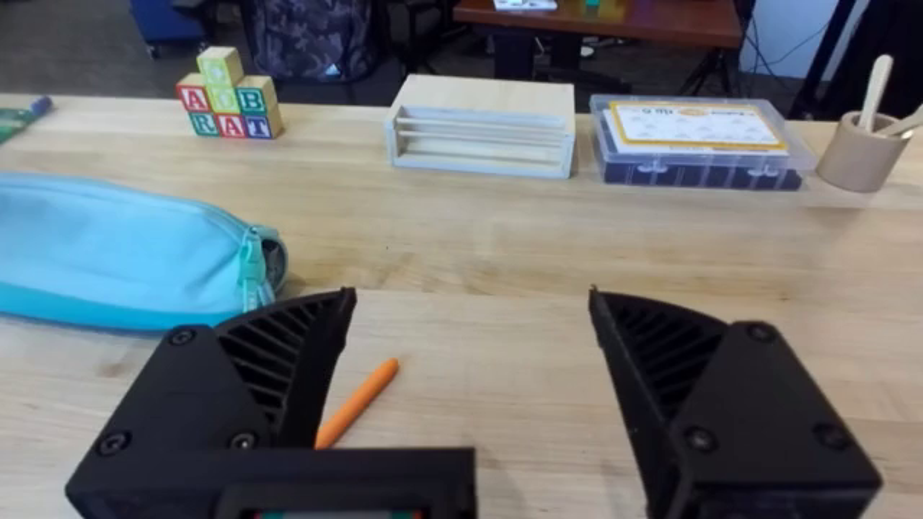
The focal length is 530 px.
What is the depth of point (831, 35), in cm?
216.2
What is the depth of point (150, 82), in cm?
280.2
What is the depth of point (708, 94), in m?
2.667
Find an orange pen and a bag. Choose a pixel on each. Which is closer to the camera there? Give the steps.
Orange pen: pixel (341, 420), depth ≈ 31.2 cm
Bag: pixel (126, 258), depth ≈ 34.4 cm
Compare the depths: 31.2 < 34.4
Answer: orange pen
